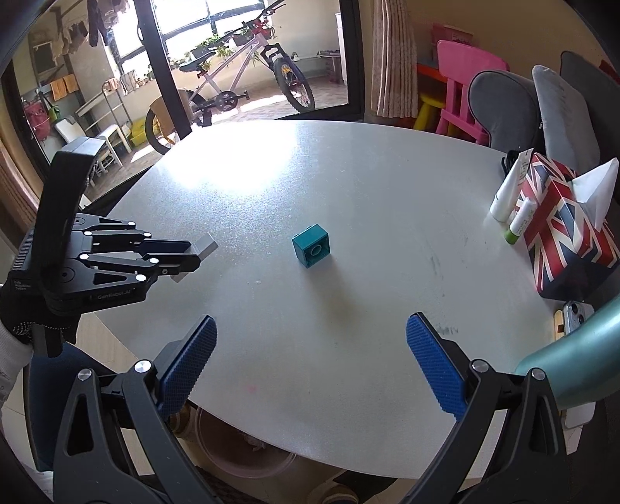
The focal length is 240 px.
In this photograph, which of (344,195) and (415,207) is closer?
(415,207)

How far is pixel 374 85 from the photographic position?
3.606 ft

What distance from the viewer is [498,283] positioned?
0.200 meters

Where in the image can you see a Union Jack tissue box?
[562,233]

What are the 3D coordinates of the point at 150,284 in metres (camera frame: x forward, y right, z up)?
(0.152, -0.123, -0.025)

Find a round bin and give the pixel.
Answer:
(240, 458)

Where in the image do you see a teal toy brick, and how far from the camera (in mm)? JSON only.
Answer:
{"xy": [312, 251], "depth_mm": 235}

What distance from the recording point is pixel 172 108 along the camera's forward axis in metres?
0.975

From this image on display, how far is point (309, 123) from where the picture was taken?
18.52 inches

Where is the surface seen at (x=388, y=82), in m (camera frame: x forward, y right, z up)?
(0.987, 0.415, 0.900)

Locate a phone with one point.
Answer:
(577, 314)

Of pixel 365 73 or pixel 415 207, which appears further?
pixel 365 73

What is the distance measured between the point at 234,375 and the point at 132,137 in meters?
3.031

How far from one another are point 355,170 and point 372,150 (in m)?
0.071

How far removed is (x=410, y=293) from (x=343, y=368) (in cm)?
9.6

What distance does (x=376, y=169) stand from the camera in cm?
33.6

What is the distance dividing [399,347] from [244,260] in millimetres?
187

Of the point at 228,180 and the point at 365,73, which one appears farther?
the point at 365,73

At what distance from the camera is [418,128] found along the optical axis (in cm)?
118.1

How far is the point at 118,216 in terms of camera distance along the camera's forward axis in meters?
0.380

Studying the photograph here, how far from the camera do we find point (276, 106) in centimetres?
178.0
